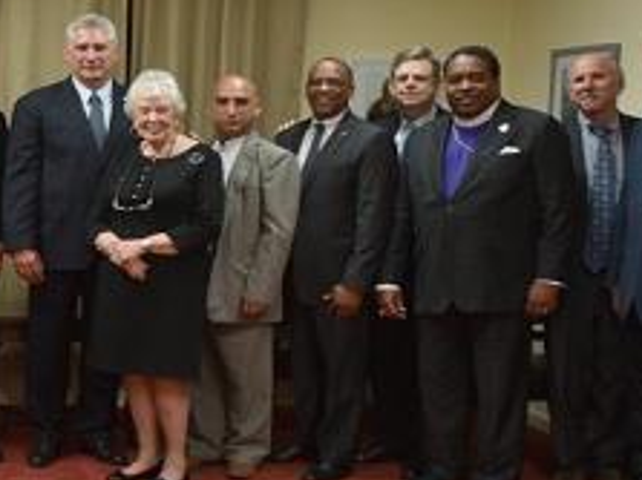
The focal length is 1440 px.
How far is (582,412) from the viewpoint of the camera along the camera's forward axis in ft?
17.8

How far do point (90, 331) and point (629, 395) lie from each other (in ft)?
6.09

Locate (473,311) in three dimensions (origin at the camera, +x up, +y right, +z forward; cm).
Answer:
(-24, 49, 496)

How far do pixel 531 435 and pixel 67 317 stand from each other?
7.26 feet

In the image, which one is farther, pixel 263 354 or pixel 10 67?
pixel 10 67

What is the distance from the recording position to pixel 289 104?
712cm

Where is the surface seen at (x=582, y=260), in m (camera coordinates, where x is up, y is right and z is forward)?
(-0.07, 0.89, 5.26)

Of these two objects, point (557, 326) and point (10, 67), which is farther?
point (10, 67)

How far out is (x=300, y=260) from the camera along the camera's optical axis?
534 cm

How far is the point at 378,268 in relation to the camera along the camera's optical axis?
17.1 feet

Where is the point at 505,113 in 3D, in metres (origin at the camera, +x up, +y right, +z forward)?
(0.42, 0.60, 5.05)

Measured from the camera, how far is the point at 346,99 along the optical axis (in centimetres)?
556

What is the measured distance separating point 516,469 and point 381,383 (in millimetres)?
715

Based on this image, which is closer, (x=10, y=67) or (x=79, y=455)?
(x=79, y=455)

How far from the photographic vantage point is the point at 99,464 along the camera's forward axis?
17.3ft

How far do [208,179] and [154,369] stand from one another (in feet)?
2.19

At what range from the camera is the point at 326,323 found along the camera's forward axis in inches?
213

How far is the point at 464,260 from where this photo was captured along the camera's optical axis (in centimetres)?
494

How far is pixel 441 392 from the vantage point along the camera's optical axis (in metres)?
5.17

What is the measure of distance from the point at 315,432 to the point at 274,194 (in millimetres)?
1044

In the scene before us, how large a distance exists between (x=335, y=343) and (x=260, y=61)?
7.09ft
